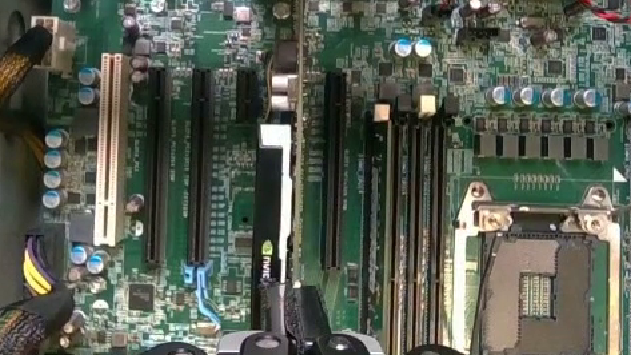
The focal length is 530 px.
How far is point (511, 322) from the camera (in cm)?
23.8
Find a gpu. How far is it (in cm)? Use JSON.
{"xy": [275, 203], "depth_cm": 18.1}
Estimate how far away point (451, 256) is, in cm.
24.0
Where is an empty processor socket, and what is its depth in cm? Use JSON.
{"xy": [538, 276], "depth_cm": 23.8}
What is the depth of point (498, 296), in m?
0.238
